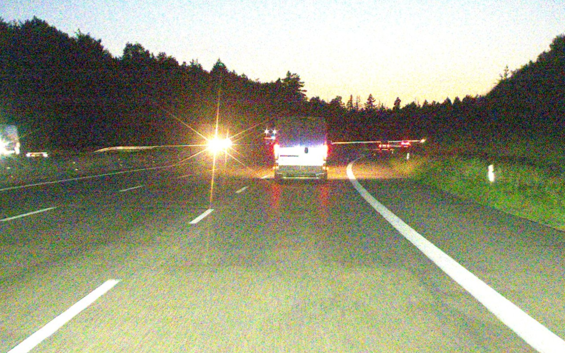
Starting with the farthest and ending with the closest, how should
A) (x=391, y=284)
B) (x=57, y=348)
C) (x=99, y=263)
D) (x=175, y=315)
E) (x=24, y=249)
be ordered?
(x=24, y=249) → (x=99, y=263) → (x=391, y=284) → (x=175, y=315) → (x=57, y=348)

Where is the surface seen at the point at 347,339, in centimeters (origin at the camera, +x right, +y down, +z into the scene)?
(52, 129, 1204)

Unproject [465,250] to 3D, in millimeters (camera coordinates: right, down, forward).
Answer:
(2676, 1072, 22093)

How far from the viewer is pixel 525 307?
14.6m

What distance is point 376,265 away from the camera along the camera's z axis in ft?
63.3

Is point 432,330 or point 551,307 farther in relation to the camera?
point 551,307

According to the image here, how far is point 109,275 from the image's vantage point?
57.2ft

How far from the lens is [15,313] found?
13.6 metres

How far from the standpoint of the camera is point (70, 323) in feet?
42.2

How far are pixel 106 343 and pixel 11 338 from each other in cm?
79

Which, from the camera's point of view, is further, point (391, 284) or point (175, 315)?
point (391, 284)

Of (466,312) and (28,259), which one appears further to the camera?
(28,259)

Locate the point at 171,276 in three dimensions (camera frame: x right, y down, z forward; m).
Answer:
(-1.29, 1.15, 17.60)

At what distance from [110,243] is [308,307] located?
9.12m

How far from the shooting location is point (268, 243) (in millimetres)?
23252

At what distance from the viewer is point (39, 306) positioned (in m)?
14.2

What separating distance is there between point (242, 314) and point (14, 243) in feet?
31.6

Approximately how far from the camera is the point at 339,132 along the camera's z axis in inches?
2177

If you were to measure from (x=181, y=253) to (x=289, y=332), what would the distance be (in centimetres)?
848

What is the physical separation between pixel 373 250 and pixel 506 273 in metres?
3.64

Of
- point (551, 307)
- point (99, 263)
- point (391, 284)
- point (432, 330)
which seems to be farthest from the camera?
point (99, 263)

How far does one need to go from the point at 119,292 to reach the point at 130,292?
15cm

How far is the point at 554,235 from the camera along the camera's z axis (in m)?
25.5
